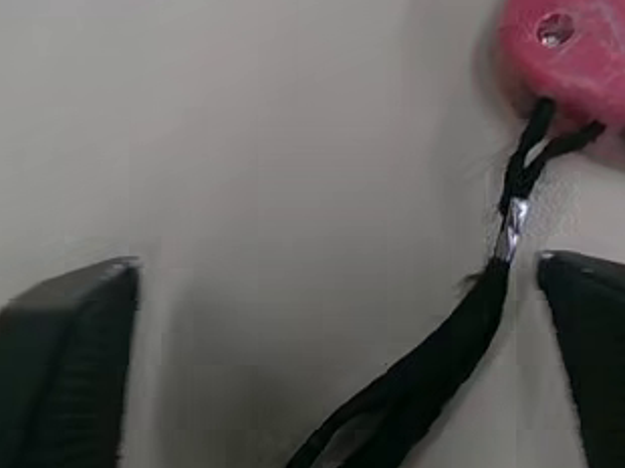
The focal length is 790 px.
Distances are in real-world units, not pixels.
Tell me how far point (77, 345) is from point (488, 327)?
0.190 ft

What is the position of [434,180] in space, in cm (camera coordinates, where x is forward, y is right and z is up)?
(11.8, 1.8, 0.8)

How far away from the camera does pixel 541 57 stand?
10.8 centimetres

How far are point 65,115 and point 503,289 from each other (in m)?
0.07

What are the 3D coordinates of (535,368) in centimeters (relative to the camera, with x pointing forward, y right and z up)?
(10.8, 2.9, -1.8)

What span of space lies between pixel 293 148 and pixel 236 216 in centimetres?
1.4

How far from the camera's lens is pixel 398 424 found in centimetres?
10.5

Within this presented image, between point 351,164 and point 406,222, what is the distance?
1.2cm

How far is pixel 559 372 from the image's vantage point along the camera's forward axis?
108 millimetres

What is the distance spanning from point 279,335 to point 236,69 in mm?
44

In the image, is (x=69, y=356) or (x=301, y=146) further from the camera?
(x=301, y=146)

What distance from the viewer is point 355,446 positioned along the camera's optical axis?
0.10 m

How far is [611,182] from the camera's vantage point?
119mm

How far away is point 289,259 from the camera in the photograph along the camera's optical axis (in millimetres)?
113

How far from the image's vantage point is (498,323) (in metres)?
0.11

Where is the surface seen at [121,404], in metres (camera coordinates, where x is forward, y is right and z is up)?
(0.094, -0.023, -0.020)

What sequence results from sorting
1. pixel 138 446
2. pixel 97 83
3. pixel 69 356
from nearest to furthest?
1. pixel 69 356
2. pixel 138 446
3. pixel 97 83

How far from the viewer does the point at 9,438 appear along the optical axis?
2.40 inches

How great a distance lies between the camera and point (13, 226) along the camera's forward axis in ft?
0.37

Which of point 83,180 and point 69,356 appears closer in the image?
point 69,356

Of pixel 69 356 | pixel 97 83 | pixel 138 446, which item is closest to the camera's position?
pixel 69 356

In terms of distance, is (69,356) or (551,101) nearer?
(69,356)

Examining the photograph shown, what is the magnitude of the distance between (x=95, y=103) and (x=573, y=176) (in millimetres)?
74
